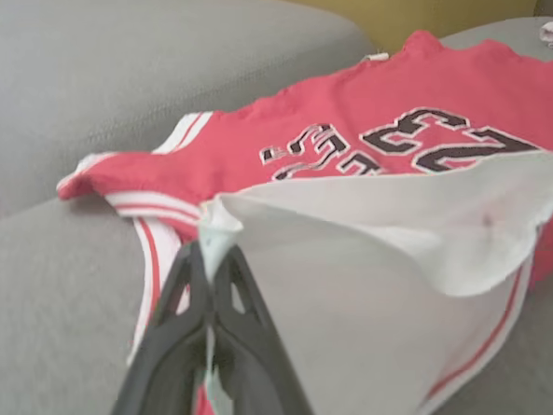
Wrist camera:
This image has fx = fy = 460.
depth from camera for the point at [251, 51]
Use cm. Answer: 61.9
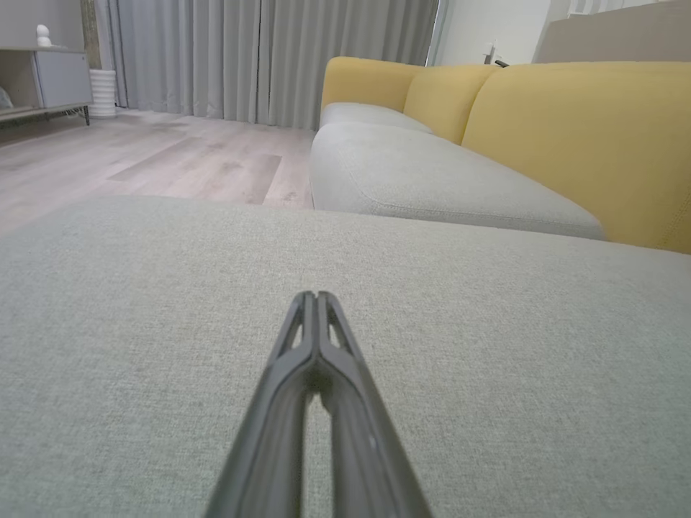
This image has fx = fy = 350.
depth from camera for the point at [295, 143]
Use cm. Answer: 284.0
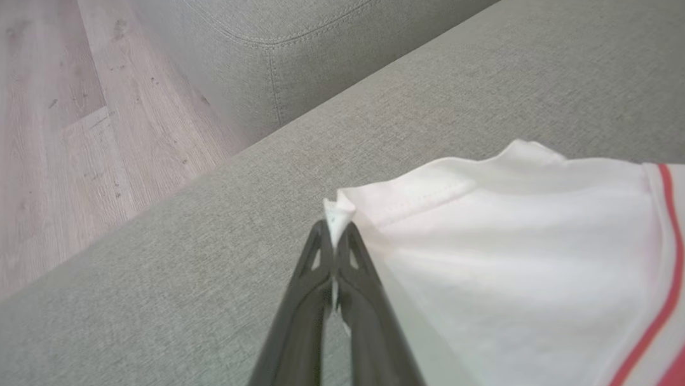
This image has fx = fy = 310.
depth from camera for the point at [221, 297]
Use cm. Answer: 14.7
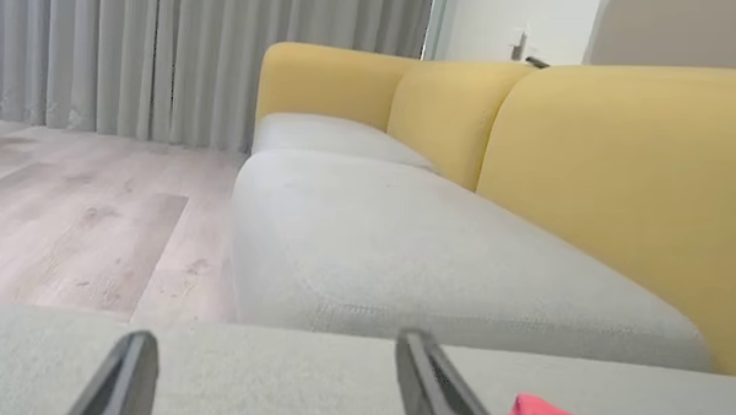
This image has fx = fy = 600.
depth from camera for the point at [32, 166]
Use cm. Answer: 240.8
